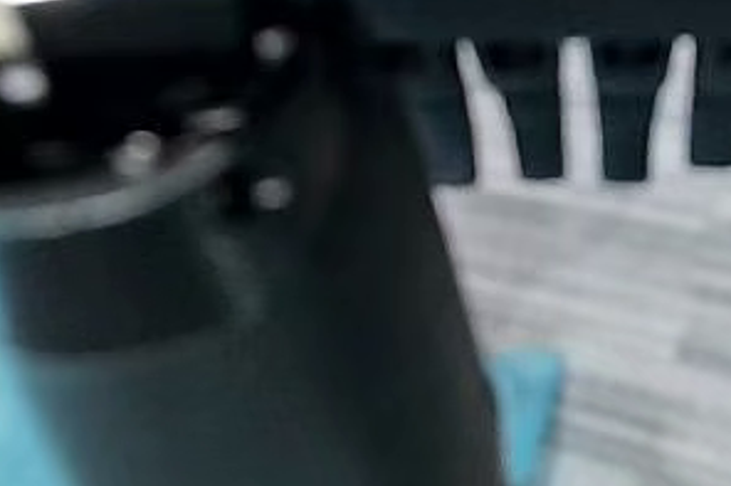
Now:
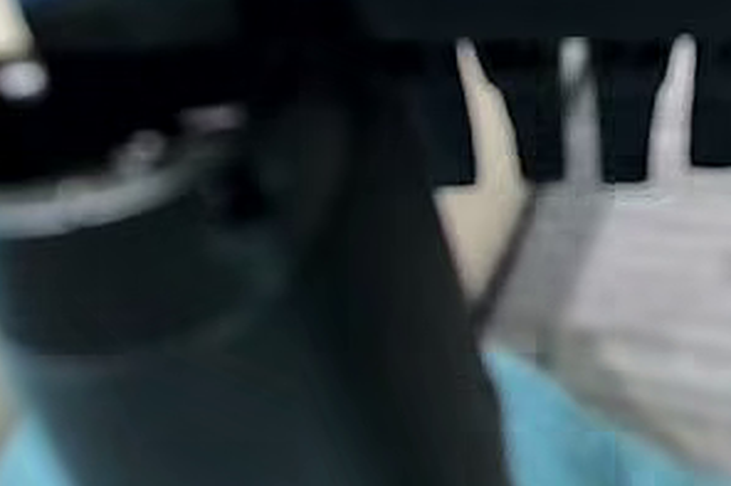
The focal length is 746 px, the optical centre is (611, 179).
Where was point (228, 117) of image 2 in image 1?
on the gripper
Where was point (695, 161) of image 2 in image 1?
on the gripper
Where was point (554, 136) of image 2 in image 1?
on the gripper
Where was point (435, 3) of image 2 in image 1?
on the gripper
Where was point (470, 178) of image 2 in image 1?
on the gripper
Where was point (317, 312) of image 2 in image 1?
on the gripper
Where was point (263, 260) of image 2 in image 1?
on the gripper
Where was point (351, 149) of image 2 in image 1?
on the gripper
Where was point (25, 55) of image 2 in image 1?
on the gripper
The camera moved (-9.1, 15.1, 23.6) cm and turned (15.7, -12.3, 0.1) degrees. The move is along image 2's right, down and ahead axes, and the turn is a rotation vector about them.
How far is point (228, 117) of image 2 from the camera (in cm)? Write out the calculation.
In image 1: it moves with the camera, so can't triangulate
Estimated depth ≈ 6.8 cm
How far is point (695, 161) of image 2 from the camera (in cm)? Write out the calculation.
In image 1: it moves with the camera, so can't triangulate
Estimated depth ≈ 12.9 cm
